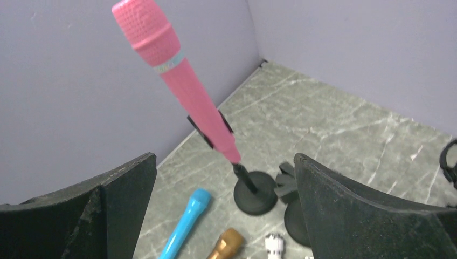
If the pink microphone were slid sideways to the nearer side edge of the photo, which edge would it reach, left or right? Left.
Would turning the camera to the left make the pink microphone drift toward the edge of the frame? No.
